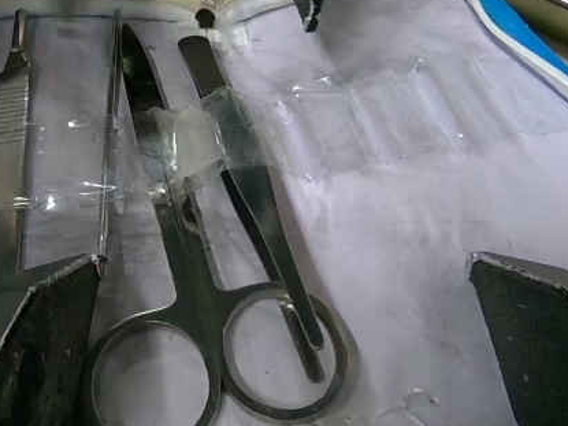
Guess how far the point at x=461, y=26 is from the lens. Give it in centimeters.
It's roughly 15.9 centimeters from the lens.
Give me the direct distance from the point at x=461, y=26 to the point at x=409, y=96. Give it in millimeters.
Around 37 millimeters.
